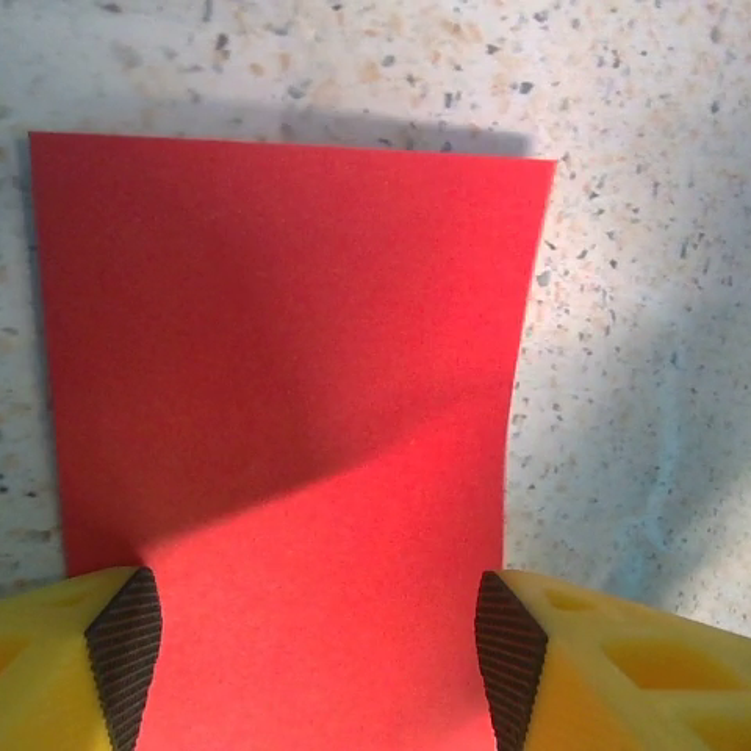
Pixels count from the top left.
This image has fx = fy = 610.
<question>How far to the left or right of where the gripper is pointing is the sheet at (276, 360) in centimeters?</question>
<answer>0.6 centimeters to the left</answer>
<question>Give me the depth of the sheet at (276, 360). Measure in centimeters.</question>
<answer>9.7 centimeters</answer>
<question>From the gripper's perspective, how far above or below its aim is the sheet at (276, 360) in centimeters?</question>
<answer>3.1 centimeters up</answer>
